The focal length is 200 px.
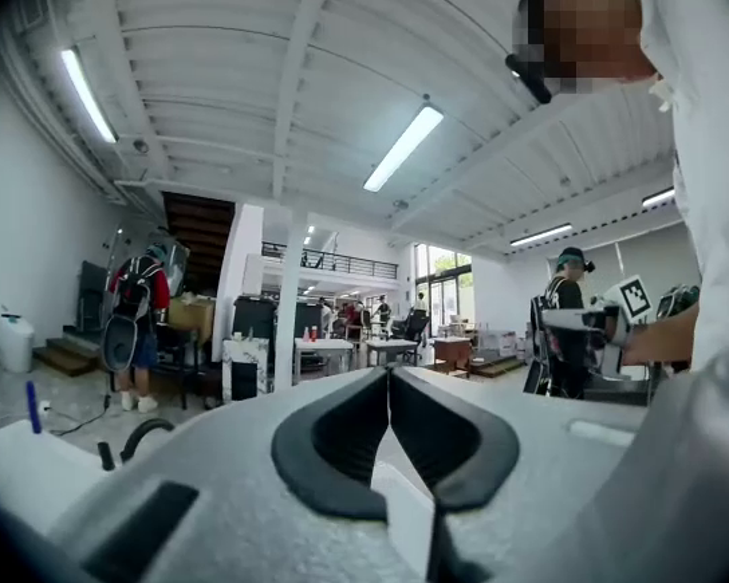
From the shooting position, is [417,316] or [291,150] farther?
[417,316]

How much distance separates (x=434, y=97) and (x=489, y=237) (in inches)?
123.16

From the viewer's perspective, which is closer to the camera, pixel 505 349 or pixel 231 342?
pixel 231 342

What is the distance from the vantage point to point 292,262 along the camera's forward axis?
9.079ft

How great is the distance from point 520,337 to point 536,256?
6.726 ft

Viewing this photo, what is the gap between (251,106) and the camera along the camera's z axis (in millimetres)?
1340

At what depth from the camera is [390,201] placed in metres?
2.949

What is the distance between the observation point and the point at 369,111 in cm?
143.3

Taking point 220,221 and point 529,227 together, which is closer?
point 529,227

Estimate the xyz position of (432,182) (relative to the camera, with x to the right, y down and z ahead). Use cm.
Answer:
(89.4, -146.0, 237.5)

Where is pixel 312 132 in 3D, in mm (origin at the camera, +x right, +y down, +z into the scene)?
(-578, -1621, 1704)

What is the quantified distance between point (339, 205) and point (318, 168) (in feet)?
2.831

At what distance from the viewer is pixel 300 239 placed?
2832 mm

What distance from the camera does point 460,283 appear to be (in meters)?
4.629

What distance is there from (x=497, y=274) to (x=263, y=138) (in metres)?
5.609

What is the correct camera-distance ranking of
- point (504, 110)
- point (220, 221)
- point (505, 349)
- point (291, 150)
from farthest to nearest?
1. point (505, 349)
2. point (220, 221)
3. point (291, 150)
4. point (504, 110)

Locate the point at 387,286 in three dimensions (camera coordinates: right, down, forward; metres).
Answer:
(0.598, -0.134, 5.145)

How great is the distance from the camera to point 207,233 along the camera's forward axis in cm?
320.8

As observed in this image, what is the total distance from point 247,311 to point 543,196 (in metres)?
4.729

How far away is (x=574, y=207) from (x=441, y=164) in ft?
7.718

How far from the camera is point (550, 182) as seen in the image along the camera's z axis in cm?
185.1

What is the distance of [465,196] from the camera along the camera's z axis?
100.47 inches

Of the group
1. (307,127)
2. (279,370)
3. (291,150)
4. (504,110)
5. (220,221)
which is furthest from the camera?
(220,221)
